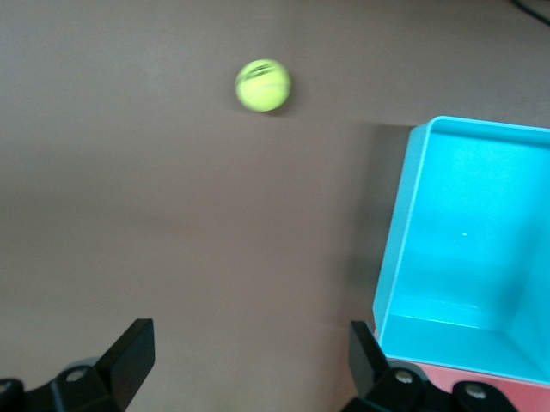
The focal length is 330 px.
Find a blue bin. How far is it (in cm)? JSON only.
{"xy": [462, 296], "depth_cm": 52.3}
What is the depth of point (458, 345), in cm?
48.4
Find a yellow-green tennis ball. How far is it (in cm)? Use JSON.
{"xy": [262, 83], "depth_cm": 43.6}
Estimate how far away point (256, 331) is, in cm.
57.1
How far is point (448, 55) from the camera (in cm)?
45.3
